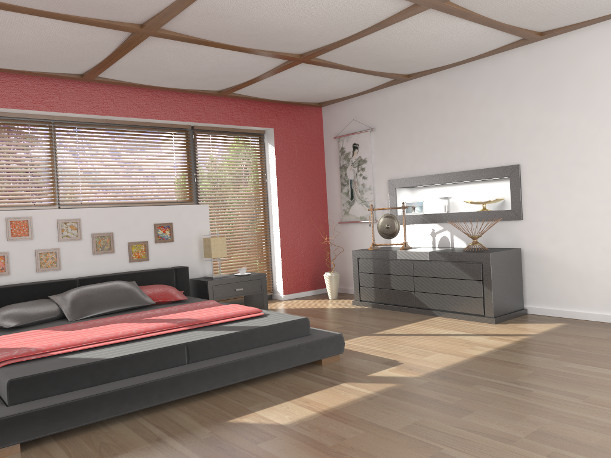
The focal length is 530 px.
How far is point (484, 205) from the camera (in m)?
5.233
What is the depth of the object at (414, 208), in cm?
596.2
